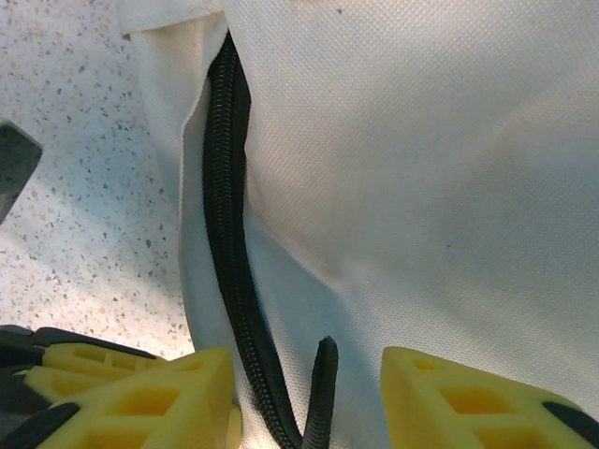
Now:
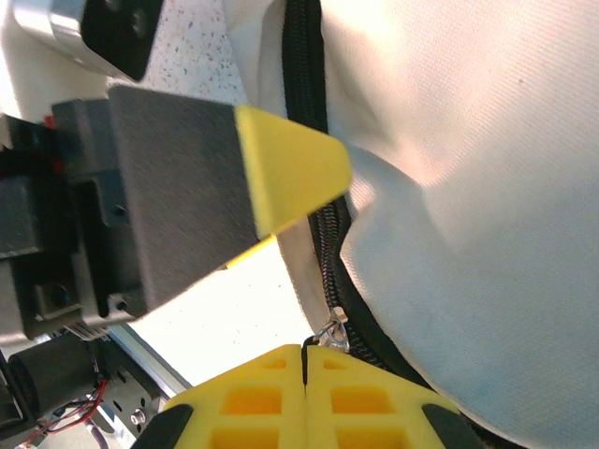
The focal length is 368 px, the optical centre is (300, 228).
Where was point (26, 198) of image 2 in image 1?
out of view
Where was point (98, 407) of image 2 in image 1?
out of view
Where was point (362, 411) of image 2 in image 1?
on the gripper
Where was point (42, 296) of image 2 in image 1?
out of view
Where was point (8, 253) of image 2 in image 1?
out of view
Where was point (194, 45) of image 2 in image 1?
[84, 93]
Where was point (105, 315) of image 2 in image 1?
moved
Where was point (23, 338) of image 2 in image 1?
out of view
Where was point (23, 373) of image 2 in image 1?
out of view
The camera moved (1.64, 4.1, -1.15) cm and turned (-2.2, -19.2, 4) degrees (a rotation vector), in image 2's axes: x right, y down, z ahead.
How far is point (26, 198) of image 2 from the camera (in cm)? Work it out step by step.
Same point in image 1: out of view, so can't triangulate
Estimated depth ≈ 8.9 cm
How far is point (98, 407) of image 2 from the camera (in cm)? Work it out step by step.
Same point in image 1: out of view, so can't triangulate
Estimated depth ≈ 38.7 cm
